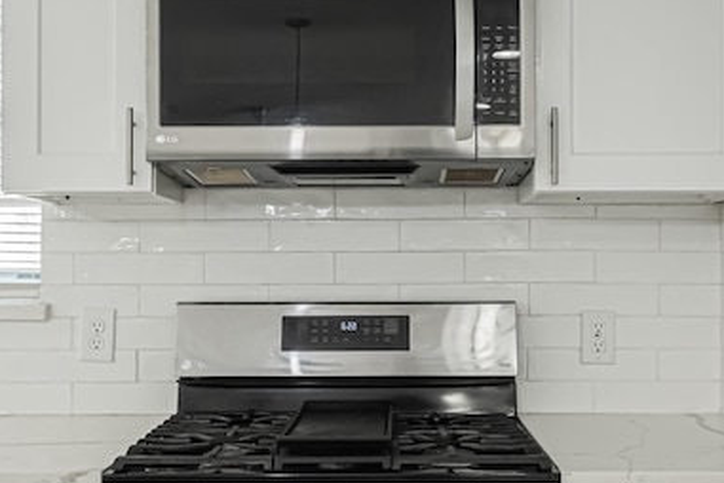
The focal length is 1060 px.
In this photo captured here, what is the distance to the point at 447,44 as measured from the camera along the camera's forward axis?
212cm

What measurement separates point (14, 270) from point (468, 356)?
3.74ft

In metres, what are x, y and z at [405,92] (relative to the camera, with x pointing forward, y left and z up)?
(2.13, -0.09, 0.30)

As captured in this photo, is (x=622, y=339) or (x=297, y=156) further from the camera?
(x=622, y=339)

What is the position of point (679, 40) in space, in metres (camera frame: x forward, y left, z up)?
(2.17, -0.66, 0.42)

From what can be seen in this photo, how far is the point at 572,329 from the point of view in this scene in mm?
2541

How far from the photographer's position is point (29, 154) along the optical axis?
7.31 ft

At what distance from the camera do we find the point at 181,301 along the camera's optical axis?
8.41 feet

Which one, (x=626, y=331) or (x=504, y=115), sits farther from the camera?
(x=626, y=331)

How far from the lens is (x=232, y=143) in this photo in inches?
83.7

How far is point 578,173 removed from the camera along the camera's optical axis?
2.18 m

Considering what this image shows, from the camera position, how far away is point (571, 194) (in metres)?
2.26

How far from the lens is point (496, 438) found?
2.11 m

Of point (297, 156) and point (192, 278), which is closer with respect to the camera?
point (297, 156)

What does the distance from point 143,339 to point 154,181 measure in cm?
50

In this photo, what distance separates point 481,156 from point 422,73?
21 centimetres

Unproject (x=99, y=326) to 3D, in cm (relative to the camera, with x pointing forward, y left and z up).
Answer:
(257, 63, -20)

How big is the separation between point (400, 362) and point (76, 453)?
0.74m

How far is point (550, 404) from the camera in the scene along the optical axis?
254 cm

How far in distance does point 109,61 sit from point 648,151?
3.75 feet

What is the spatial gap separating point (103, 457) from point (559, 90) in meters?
1.17
